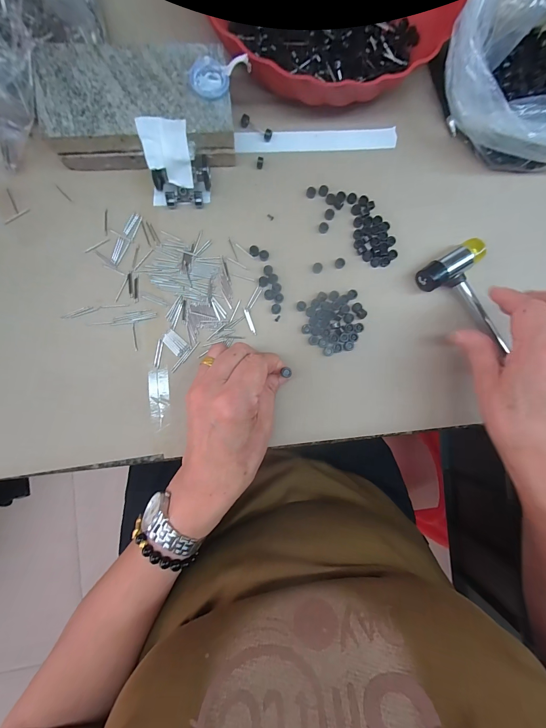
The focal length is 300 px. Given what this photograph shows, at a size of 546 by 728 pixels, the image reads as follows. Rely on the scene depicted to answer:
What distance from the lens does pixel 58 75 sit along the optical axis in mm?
235

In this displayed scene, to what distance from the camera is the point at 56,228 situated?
0.877 ft

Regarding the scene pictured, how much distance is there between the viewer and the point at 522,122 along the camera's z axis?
0.247 meters

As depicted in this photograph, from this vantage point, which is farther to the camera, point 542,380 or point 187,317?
point 187,317

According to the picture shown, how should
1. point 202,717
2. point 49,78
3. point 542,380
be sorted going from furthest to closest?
point 49,78 → point 542,380 → point 202,717

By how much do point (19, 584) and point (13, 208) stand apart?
1337 mm

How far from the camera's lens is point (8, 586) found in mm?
1008

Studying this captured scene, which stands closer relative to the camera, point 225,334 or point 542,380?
point 542,380

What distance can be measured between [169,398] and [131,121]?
227 millimetres

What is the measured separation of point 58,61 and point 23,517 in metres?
1.296

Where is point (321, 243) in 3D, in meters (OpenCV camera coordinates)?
(0.046, -0.114, 0.286)

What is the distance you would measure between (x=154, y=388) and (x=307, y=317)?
0.500 ft

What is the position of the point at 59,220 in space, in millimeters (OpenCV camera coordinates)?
(-190, -128, 267)

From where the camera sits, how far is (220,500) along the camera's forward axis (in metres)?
0.224

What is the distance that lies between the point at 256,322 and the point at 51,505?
1.270m

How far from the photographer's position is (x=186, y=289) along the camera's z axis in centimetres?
27.2

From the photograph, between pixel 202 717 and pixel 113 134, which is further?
pixel 113 134

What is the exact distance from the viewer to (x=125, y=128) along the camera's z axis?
9.41 inches

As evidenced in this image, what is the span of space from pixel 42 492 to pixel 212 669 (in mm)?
1219

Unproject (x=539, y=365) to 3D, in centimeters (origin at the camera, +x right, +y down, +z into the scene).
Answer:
(18.1, 0.1, 20.5)

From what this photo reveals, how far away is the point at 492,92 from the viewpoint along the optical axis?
0.241 metres

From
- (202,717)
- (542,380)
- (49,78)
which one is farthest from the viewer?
(49,78)

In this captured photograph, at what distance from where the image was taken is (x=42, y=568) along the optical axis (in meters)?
1.079
